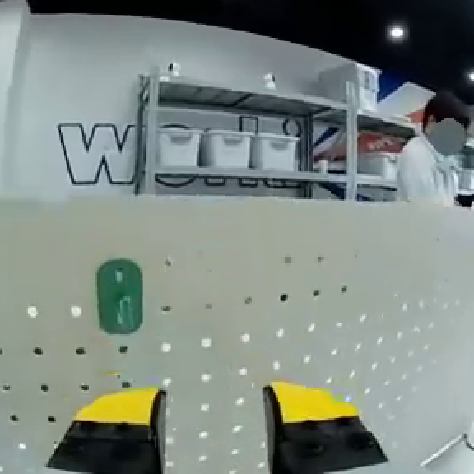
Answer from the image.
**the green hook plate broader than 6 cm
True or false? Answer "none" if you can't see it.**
false

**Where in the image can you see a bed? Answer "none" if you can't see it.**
none

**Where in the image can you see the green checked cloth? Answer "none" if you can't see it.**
none

